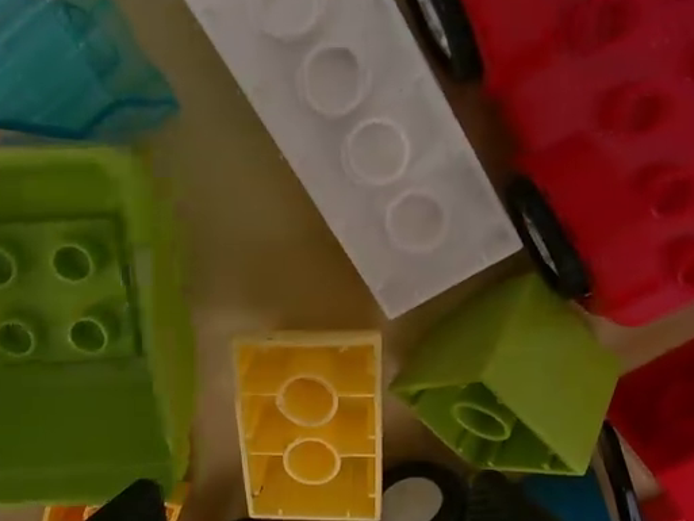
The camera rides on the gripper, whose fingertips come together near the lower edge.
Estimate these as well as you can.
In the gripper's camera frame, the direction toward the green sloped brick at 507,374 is up.
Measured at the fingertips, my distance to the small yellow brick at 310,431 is 2.9 cm.
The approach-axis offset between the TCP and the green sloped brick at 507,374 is 2.0 cm.
